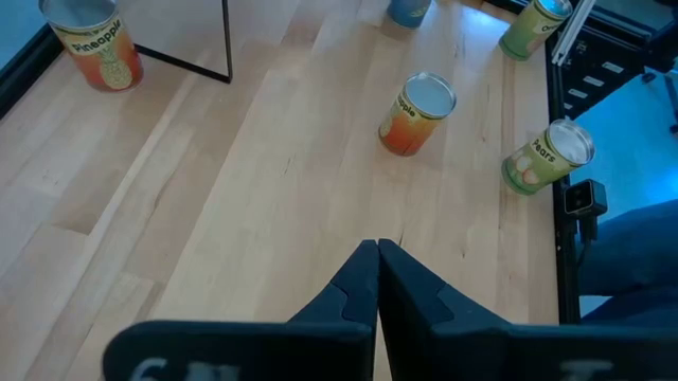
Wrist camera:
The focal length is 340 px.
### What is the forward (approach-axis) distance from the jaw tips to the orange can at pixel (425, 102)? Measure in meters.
0.326 m

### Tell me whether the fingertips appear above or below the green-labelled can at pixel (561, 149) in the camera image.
below

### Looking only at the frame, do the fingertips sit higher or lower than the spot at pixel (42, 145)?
lower

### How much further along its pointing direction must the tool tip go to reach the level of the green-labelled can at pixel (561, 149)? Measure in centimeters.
32.9 cm

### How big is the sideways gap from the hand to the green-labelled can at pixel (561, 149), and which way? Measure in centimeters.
26.8 cm to the right

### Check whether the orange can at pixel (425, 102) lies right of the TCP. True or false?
true

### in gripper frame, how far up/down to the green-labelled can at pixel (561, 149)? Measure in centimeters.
3.9 cm down

